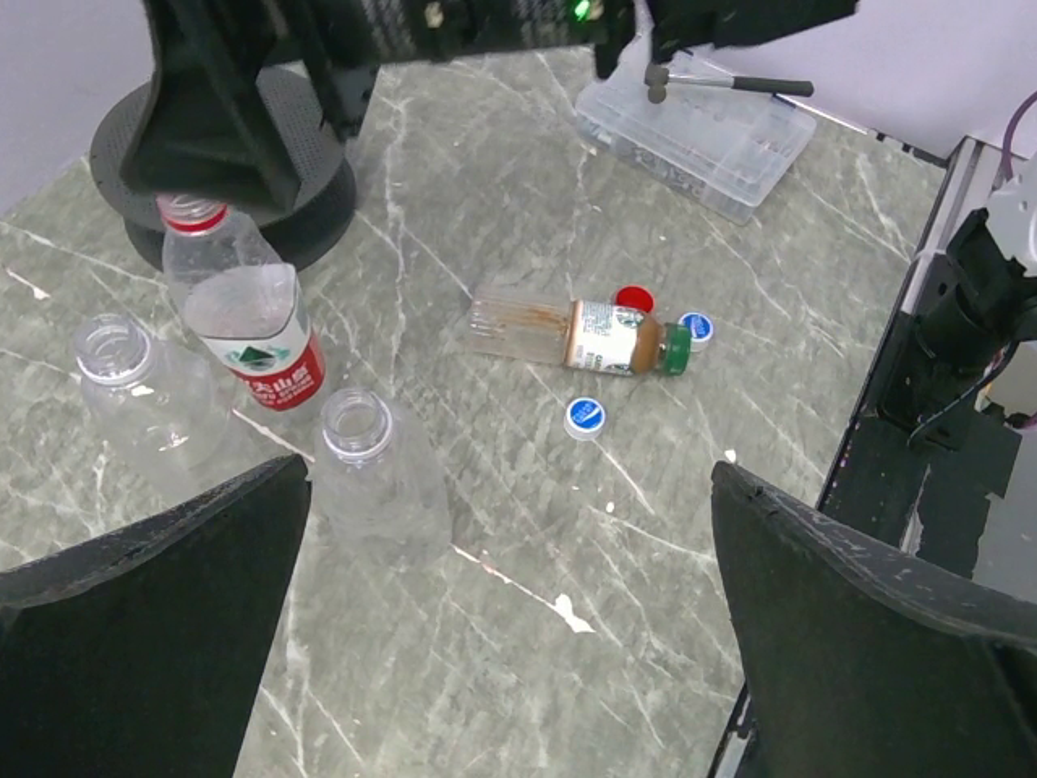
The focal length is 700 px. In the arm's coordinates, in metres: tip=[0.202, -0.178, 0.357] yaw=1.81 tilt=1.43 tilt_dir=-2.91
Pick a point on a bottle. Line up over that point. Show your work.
Bottle: pixel (587, 336)
Where the gripper would land: (491, 698)
Offset right in the image ~ 0.061 m
Offset up in the image ~ 0.246 m
Image right, in the arm's axes = (cos(yaw), sin(yaw)) = (cos(1.81), sin(1.81)) = (-0.237, 0.972)
Image up, in the arm's axes = (-sin(yaw), cos(yaw)) = (-0.972, -0.237)
Move = offset right * image right + offset up * image up = 0.061 * (-0.237, 0.972) + 0.246 * (-0.972, -0.237) = (-0.254, 0.001) m
Target = tip + move = (0.202, -0.178) + (-0.254, 0.001) = (-0.052, -0.177) m
Length of the move = sqrt((-0.254)**2 + 0.001**2) = 0.254 m
Lined up before moving (within 0.02 m)? 0.254 >= 0.02, so no
